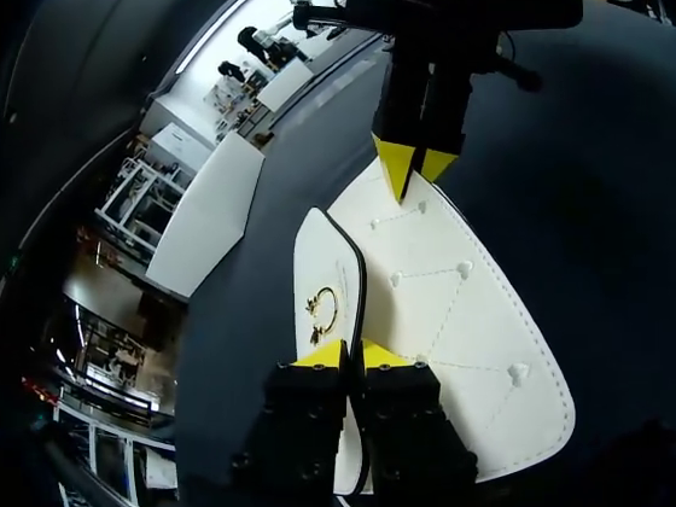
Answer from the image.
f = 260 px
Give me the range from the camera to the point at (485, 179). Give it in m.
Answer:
Approx. 0.18 meters.
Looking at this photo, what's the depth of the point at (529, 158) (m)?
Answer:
Approx. 0.16 meters.
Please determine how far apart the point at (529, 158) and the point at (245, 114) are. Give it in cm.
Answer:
Approx. 537 centimeters.
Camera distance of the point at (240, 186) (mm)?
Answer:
Approx. 579 millimeters.
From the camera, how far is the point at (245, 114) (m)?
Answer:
Approx. 4.33 meters.
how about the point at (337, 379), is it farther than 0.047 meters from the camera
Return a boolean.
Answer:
True
